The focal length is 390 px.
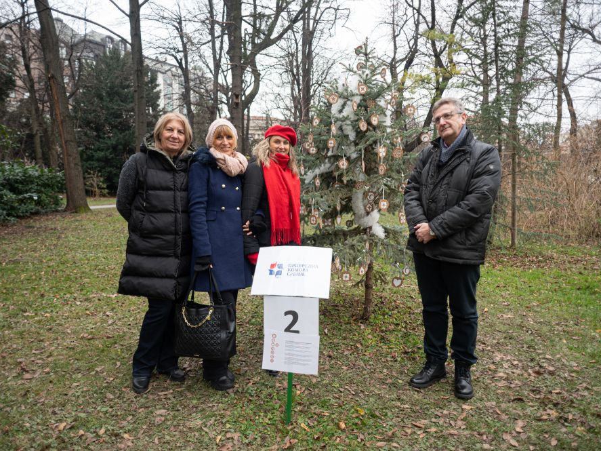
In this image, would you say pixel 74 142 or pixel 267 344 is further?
pixel 74 142

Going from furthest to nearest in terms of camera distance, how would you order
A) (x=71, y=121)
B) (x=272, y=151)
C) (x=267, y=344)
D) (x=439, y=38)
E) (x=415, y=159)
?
1. (x=71, y=121)
2. (x=439, y=38)
3. (x=415, y=159)
4. (x=272, y=151)
5. (x=267, y=344)

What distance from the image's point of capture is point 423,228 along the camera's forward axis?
3.04 meters

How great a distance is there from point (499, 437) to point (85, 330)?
4.19 m

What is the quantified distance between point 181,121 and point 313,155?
1.59 m

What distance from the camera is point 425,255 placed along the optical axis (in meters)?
3.20

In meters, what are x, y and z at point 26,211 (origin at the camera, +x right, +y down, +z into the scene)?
(-8.39, -0.44, 11.89)

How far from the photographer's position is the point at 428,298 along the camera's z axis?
10.9 feet

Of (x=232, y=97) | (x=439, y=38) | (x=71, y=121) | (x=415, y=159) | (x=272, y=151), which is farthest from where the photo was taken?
(x=71, y=121)

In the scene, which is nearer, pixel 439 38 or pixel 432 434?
pixel 432 434

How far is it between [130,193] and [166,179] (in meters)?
0.30

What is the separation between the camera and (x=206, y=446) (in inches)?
104

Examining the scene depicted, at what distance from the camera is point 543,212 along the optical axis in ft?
33.6

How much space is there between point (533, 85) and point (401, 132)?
18.4 ft

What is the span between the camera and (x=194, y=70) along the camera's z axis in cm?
2246

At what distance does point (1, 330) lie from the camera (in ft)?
14.2

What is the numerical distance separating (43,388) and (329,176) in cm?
331

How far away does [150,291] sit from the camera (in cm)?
297

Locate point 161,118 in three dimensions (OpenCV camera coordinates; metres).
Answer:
(-1.10, -0.85, 3.09)

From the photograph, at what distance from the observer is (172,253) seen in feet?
9.94

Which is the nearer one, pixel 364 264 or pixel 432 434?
pixel 432 434

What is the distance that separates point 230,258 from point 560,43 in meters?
13.8

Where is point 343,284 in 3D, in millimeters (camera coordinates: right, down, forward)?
(684, 946, 6327)
